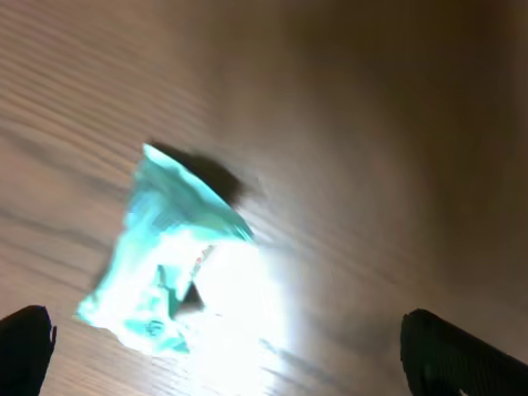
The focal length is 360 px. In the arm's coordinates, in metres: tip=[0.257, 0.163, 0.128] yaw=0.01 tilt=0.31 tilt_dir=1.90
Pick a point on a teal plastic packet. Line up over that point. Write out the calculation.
Teal plastic packet: at (182, 221)
Spot straight below the gripper: (242, 233)
Error right in the image ≈ -0.031 m
Error up in the image ≈ 0.006 m
Image right, in the arm's axes = (cos(yaw), sin(yaw)) = (cos(0.01), sin(0.01)) = (1.000, 0.010)
Image up, in the arm's axes = (-sin(yaw), cos(yaw)) = (-0.010, 1.000)
Move = error right * image right + error up * image up = -0.031 * (1.000, 0.010) + 0.006 * (-0.010, 1.000) = (-0.031, 0.006) m
Target = tip + move = (0.257, 0.163) + (-0.031, 0.006) = (0.226, 0.169) m
Distance to move = sqrt((-0.031)^2 + 0.006^2) = 0.032 m
Lined up already (within 0.02 m)? 0.032 >= 0.02, so no
